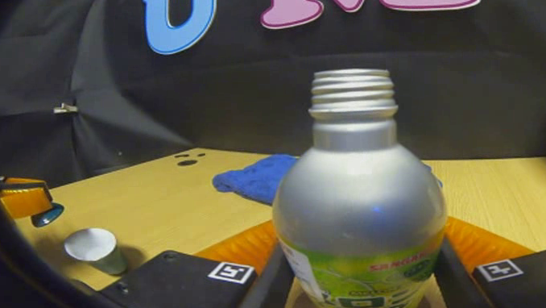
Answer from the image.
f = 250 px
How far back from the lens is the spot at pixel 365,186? 75 mm
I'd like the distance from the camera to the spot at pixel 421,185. 75 mm
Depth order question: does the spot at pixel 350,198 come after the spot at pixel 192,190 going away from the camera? no
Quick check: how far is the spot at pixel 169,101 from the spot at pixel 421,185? 686 mm
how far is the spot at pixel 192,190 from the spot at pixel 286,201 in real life 362 mm
